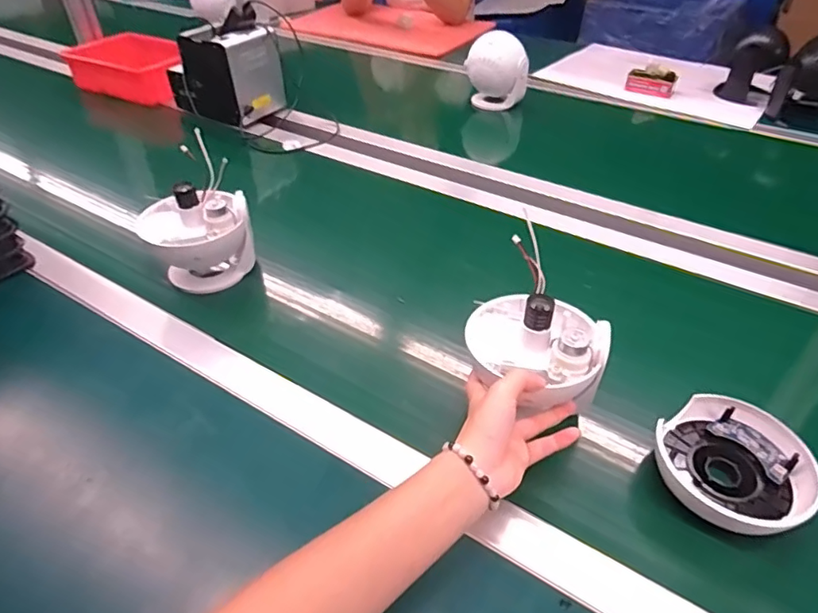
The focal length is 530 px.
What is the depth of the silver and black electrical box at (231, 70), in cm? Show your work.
Edges: (183, 77), (283, 77)
Real size: about 18.8 cm
Size in pixels = 283 - 183 = 100 px
Distance = focal length * real size / size in pixels = 530 * 18.8 / 100 = 99.6 cm
